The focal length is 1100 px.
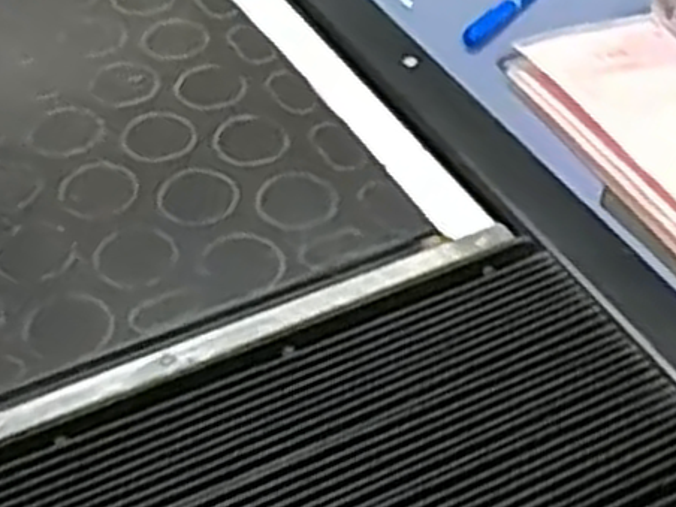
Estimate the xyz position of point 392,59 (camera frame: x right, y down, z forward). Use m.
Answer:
(0.032, -0.117, 0.659)

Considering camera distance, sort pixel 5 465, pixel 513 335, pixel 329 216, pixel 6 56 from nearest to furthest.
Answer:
pixel 5 465 → pixel 513 335 → pixel 329 216 → pixel 6 56

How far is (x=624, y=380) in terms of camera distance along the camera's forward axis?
48.6 cm

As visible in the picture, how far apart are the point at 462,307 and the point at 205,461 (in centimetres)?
13.9

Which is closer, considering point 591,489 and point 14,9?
point 591,489

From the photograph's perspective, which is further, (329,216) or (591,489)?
(329,216)

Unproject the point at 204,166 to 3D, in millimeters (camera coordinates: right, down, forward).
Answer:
(-73, -47, 590)

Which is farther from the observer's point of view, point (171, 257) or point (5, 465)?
point (171, 257)

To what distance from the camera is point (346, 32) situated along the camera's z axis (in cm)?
67.7

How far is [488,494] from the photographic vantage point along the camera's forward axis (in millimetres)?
457

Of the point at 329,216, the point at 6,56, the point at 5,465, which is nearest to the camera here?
the point at 5,465

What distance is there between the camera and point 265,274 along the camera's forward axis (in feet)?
1.74

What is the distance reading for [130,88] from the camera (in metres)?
0.64

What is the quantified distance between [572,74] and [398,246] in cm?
15.6

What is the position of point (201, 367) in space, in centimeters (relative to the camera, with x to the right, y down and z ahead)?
(-6.1, 5.1, 48.9)

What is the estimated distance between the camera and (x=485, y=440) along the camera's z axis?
1.546ft

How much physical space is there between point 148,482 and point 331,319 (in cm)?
11.5

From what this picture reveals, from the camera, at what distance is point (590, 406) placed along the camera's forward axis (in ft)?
1.57

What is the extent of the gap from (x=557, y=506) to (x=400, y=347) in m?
0.10

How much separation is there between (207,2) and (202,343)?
0.947 feet

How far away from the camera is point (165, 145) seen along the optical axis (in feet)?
1.98

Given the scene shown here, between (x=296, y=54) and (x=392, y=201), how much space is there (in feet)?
0.46

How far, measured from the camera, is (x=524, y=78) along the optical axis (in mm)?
629
